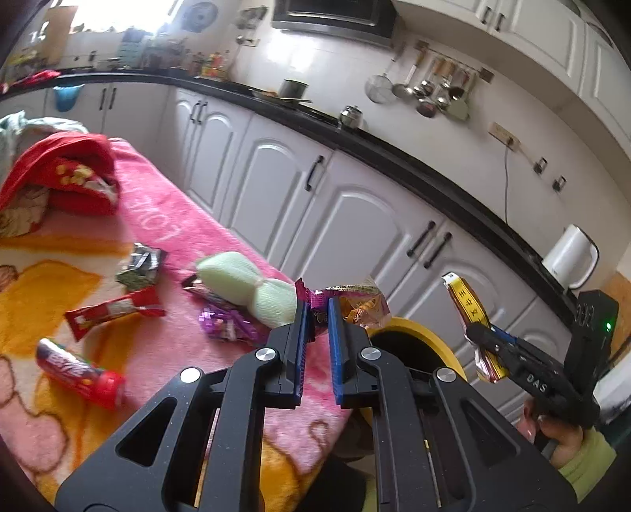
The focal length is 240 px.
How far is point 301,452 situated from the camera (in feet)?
0.527

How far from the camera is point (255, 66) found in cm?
136.6

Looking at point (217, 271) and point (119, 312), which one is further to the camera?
point (217, 271)

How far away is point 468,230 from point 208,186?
3.621 feet

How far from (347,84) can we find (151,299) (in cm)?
139.2

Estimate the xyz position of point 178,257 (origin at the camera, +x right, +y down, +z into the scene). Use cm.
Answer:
(-18.2, 0.8, 28.5)

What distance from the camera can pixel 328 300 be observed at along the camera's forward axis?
0.122m

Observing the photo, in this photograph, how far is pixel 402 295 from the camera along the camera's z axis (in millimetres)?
739

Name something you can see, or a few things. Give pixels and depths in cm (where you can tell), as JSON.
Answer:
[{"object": "yellow-rimmed bin", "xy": [418, 335], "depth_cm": 45.5}, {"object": "green sponge", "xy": [252, 290], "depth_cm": 25.1}, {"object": "red can", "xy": [78, 370]}, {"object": "dark wrapper", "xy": [139, 266], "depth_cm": 21.9}, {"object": "purple wrapper", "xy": [224, 325], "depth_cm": 22.4}, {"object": "red wrapper", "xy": [114, 311], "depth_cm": 16.4}]

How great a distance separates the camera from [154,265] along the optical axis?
231 millimetres

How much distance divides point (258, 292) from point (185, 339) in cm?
9.4

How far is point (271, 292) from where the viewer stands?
255 millimetres

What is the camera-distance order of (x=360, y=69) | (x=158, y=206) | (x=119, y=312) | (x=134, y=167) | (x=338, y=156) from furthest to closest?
(x=360, y=69)
(x=338, y=156)
(x=134, y=167)
(x=158, y=206)
(x=119, y=312)

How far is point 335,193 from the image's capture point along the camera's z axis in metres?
0.763

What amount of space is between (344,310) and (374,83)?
1300 mm

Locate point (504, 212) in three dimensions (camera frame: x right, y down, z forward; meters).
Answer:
(0.922, -0.189, 0.913)

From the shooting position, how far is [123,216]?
0.285m

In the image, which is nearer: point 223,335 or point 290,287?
point 223,335
